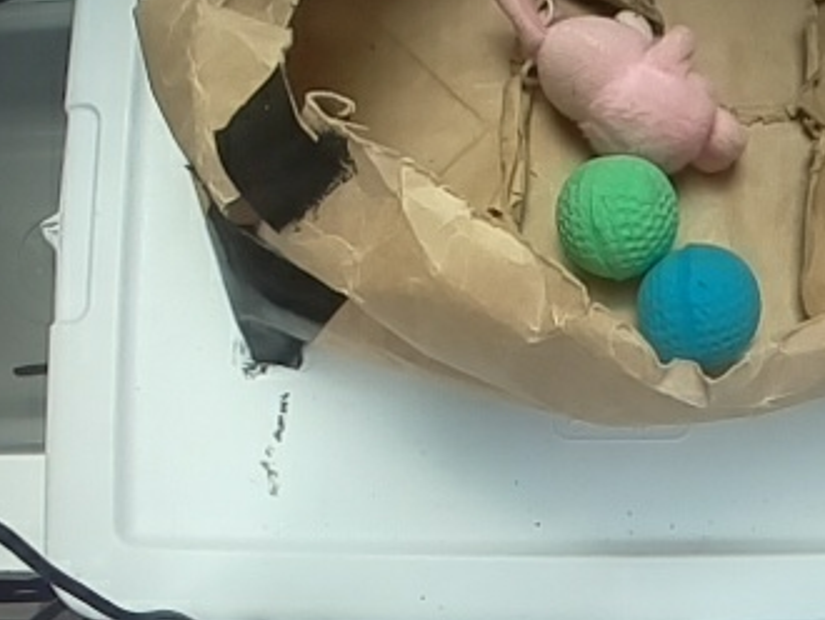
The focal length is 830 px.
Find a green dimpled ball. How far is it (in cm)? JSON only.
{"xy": [618, 201], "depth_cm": 26.6}
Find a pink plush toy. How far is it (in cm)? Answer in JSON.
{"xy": [626, 81], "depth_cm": 26.6}
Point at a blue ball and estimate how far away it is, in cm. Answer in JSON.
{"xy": [696, 293], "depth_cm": 26.5}
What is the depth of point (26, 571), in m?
0.292
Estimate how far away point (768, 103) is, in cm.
30.4
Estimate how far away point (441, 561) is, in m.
0.289
